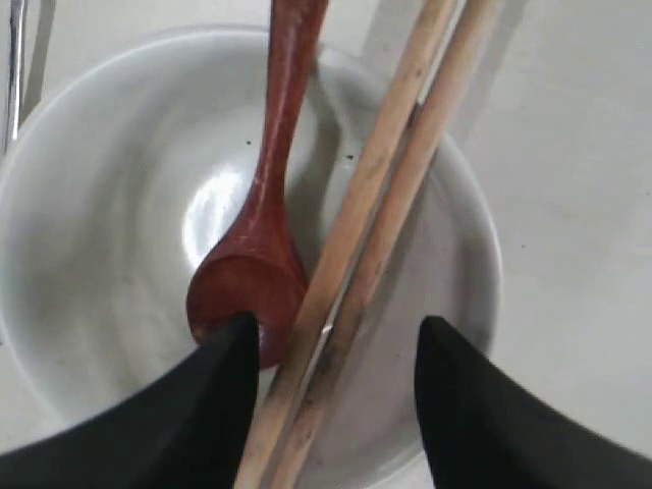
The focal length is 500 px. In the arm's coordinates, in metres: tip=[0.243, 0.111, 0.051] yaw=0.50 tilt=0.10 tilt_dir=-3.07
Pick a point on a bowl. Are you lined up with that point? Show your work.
Bowl: at (92, 204)
Going straight down, the gripper lands at: (335, 334)
Gap right in the picture ≈ -0.073 m
Gap up in the picture ≈ 0.027 m
Picture right, in the arm's axes = (cos(yaw), sin(yaw)) = (cos(0.50), sin(0.50)) = (0.878, 0.479)
Picture up, in the arm's axes = (-sin(yaw), cos(yaw)) = (-0.479, 0.878)
Move = gap right × picture right + gap up × picture up = -0.073 × (0.878, 0.479) + 0.027 × (-0.479, 0.878) = (-0.077, -0.011) m
New position = tip + move = (0.243, 0.111) + (-0.077, -0.011) = (0.166, 0.100) m
Distance to move = √((-0.077)² + (-0.011)²) = 0.078 m
Lined up (within 0.02 m)? 0.078 ≥ 0.02, so no
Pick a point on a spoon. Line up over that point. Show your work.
Spoon: at (255, 276)
Going straight down, the gripper lands at: (335, 334)
Gap right in the picture ≈ -0.026 m
Gap up in the picture ≈ 0.006 m
Picture right, in the arm's axes = (cos(yaw), sin(yaw)) = (cos(0.50), sin(0.50)) = (0.878, 0.479)
Picture up, in the arm's axes = (-sin(yaw), cos(yaw)) = (-0.479, 0.878)
Move = gap right × picture right + gap up × picture up = -0.026 × (0.878, 0.479) + 0.006 × (-0.479, 0.878) = (-0.026, -0.007) m
New position = tip + move = (0.243, 0.111) + (-0.026, -0.007) = (0.217, 0.104) m
Distance to move = √((-0.026)² + (-0.007)²) = 0.027 m
Already lined up (within 0.02 m)? 0.027 ≥ 0.02, so no
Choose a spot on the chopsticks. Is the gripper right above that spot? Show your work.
Chopsticks: at (392, 194)
Going straight down, the gripper lands at: (335, 334)
Gap right in the picture ≈ 0.013 m
Gap up in the picture ≈ 0.038 m
Picture right, in the arm's axes = (cos(yaw), sin(yaw)) = (cos(0.50), sin(0.50)) = (0.878, 0.479)
Picture up, in the arm's axes = (-sin(yaw), cos(yaw)) = (-0.479, 0.878)
Move = gap right × picture right + gap up × picture up = 0.013 × (0.878, 0.479) + 0.038 × (-0.479, 0.878) = (-0.007, 0.040) m
New position = tip + move = (0.243, 0.111) + (-0.007, 0.040) = (0.236, 0.151) m
Distance to move = √((-0.007)² + 0.040²) = 0.041 m
Lined up (within 0.02 m)? 0.041 ≥ 0.02, so no
